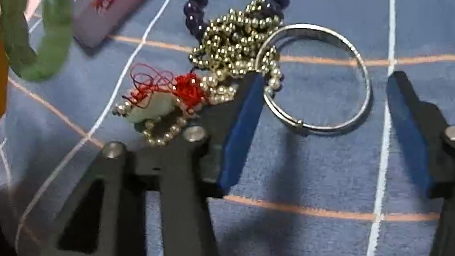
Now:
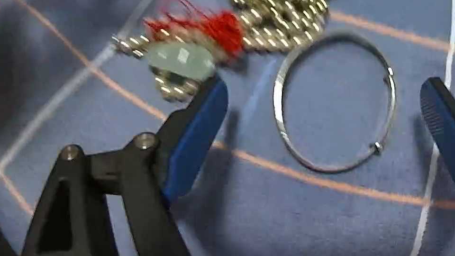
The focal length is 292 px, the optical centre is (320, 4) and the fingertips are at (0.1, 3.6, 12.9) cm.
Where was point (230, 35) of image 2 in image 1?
[192, 95]
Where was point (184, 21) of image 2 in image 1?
[155, 88]
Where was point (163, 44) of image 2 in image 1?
[138, 109]
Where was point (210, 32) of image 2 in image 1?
[176, 95]
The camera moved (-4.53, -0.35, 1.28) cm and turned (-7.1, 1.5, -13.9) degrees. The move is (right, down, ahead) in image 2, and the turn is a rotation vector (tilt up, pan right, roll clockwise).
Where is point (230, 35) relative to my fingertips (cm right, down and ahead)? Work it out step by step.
Match in image 1: (192, 95)
Lens distortion: too large to triangulate
Depth: about 13.5 cm
Right of the camera: about -4.3 cm
Down from the camera: about 1.5 cm
From the fingertips = (right, down, depth) - fingertips = (-4.3, 1.5, 13.5) - (0.1, 3.6, 12.9) = (-4.4, -2.1, 0.6) cm
Is that point where the fingertips would close? no
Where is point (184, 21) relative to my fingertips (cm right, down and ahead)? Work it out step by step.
Match in image 1: (155, 88)
Lens distortion: too large to triangulate
Depth: about 14.0 cm
Right of the camera: about -7.1 cm
Down from the camera: about 0.9 cm
From the fingertips = (right, down, depth) - fingertips = (-7.1, 0.9, 14.0) - (0.1, 3.6, 12.9) = (-7.2, -2.7, 1.1) cm
Is that point where the fingertips would close? no
